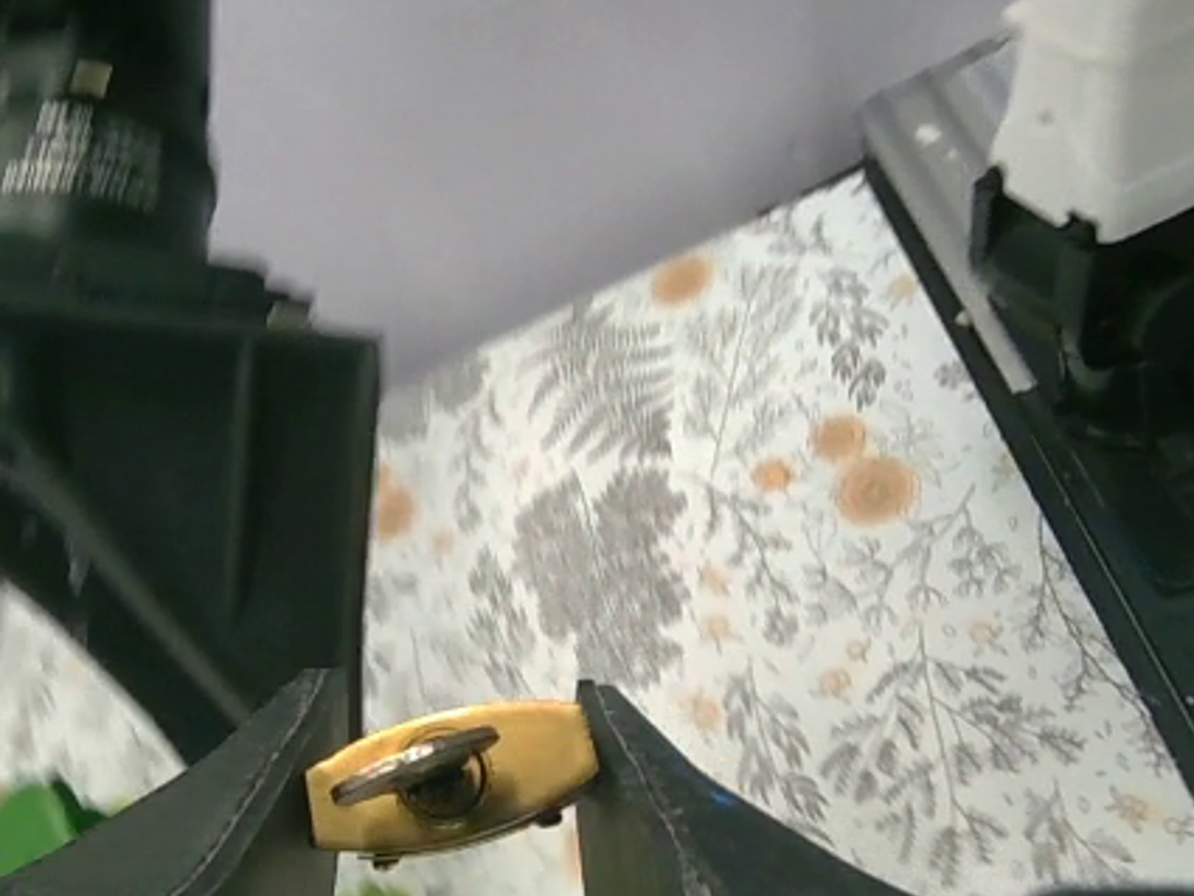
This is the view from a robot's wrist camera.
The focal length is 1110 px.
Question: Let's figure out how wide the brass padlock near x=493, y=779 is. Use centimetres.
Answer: 1.4 centimetres.

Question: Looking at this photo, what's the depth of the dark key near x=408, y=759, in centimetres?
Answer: 10.8 centimetres.

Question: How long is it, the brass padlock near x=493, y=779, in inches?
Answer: 1.2 inches.

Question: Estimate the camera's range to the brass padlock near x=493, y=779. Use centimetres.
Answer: 11.0 centimetres.

